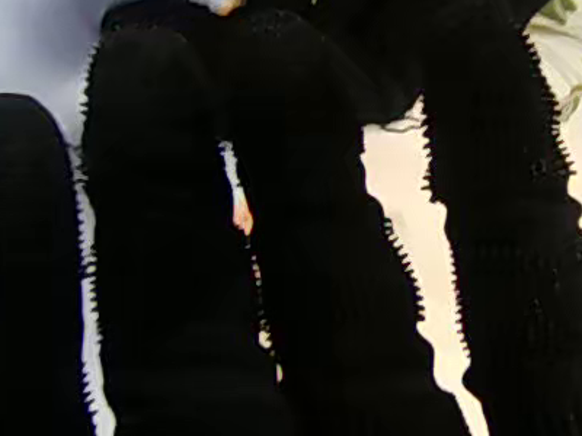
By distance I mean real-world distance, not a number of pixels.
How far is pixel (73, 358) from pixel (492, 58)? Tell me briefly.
Somewhere around 6.7 centimetres.

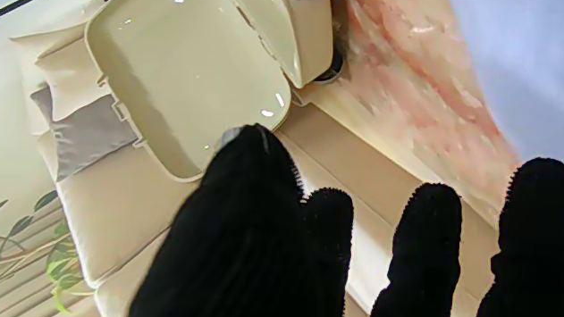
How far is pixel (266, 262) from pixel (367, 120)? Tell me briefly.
Somewhere around 52.3 centimetres.

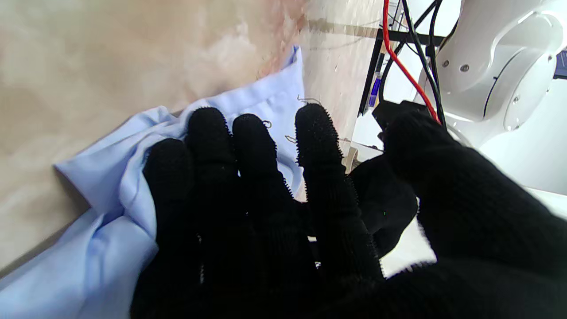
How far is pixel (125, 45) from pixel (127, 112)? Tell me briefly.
Somewhere around 2.8 centimetres.

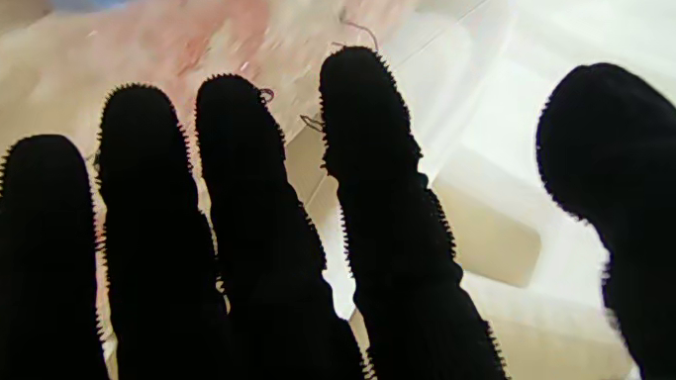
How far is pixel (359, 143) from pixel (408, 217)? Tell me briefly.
Somewhere around 1.8 centimetres.

